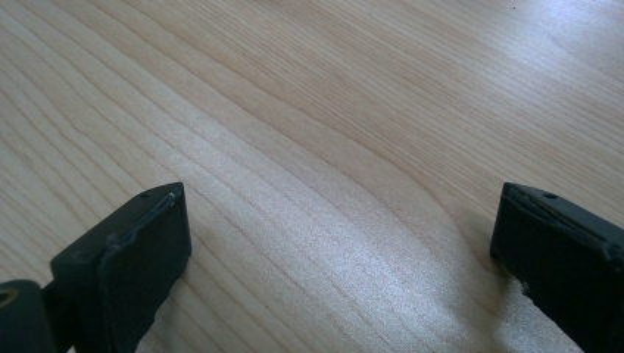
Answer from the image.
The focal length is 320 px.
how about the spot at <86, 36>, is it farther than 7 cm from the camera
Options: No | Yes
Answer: Yes
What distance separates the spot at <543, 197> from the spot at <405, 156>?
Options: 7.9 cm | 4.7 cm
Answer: 4.7 cm
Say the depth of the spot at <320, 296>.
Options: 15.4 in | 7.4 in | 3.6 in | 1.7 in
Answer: 3.6 in
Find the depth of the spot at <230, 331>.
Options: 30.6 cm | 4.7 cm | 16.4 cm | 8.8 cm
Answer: 8.8 cm
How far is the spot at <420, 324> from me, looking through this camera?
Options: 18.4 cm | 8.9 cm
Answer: 8.9 cm
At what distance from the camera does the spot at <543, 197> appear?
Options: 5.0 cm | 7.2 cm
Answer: 7.2 cm
